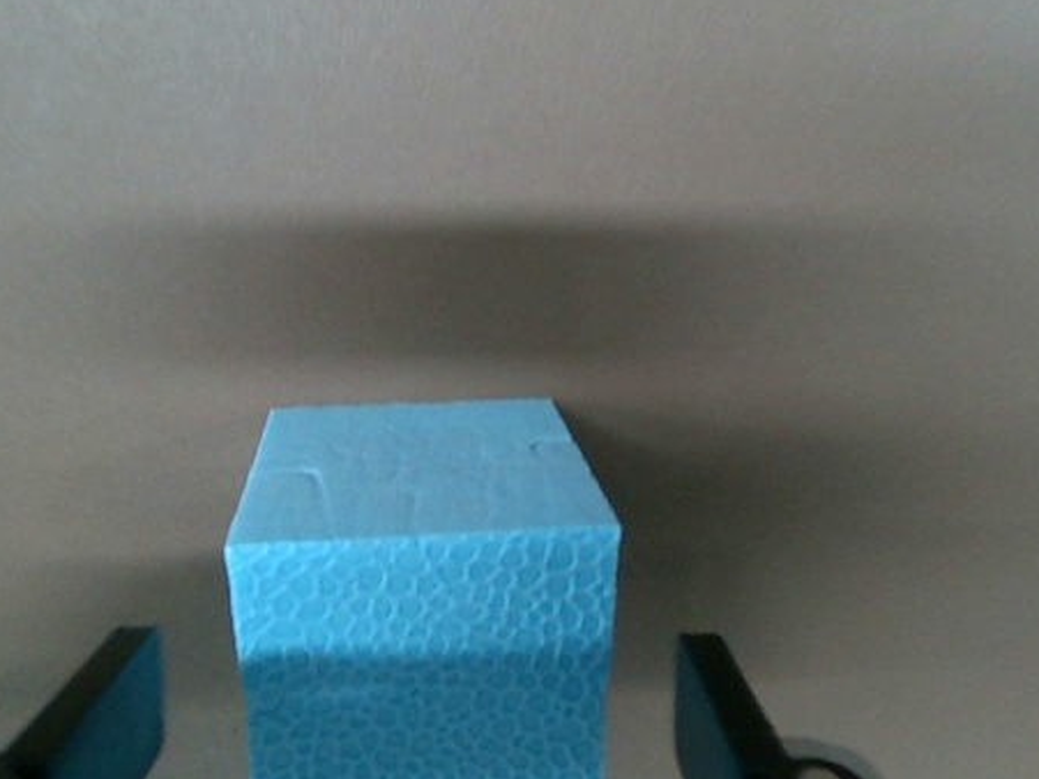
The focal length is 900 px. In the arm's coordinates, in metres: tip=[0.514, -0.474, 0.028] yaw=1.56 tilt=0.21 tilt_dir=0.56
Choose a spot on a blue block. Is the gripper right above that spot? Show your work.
Blue block: at (420, 551)
Spot straight below the gripper: (421, 651)
Error right in the image ≈ 0.000 m
Error up in the image ≈ 0.036 m
Image right, in the arm's axes = (cos(yaw), sin(yaw)) = (cos(1.56), sin(1.56)) = (0.011, 1.000)
Image up, in the arm's axes = (-sin(yaw), cos(yaw)) = (-1.000, 0.011)
Move = error right × image right + error up × image up = 0.000 × (0.011, 1.000) + 0.036 × (-1.000, 0.011) = (-0.036, 0.000) m
Target = tip + move = (0.514, -0.474) + (-0.036, 0.000) = (0.478, -0.474) m
Distance to move = √((-0.036)² + 0.000²) = 0.036 m
Lined up (within 0.02 m)? 0.036 ≥ 0.02, so no
